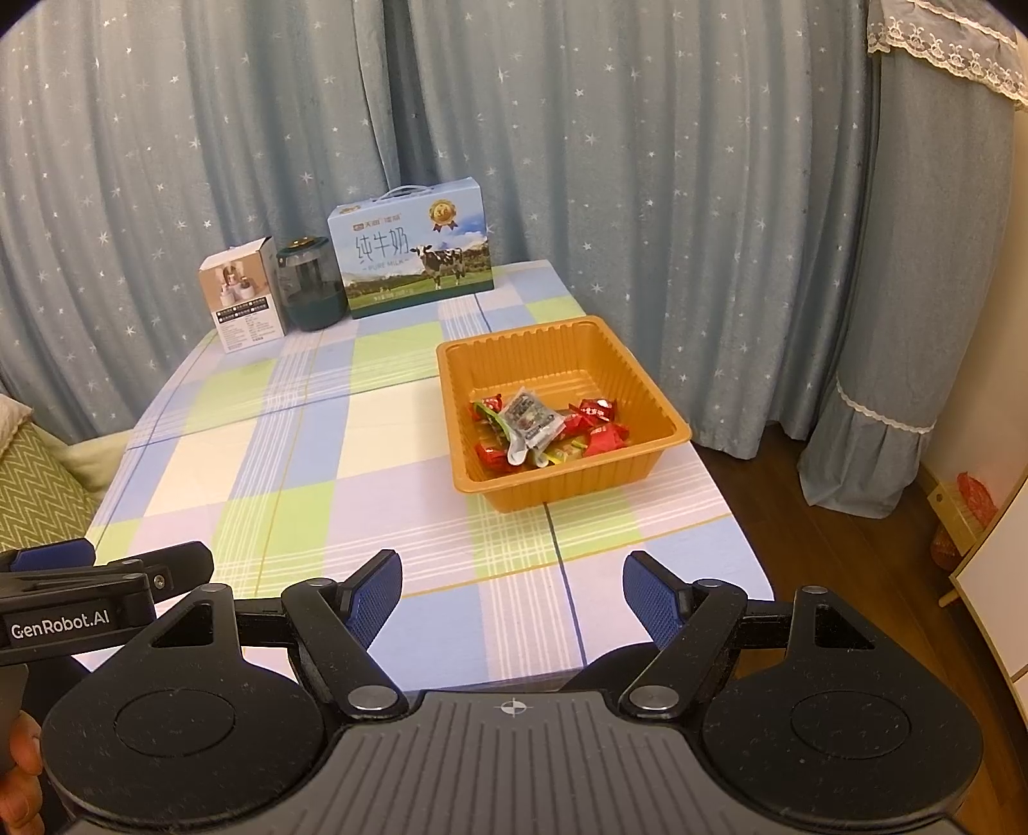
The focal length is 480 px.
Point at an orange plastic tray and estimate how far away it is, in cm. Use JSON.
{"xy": [569, 360], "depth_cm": 62.1}
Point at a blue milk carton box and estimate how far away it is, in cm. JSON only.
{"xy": [412, 245], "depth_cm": 78.8}
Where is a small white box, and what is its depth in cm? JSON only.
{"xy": [237, 279], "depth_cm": 74.2}
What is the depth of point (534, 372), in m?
0.619
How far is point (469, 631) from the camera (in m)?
0.361
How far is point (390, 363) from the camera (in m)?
0.702
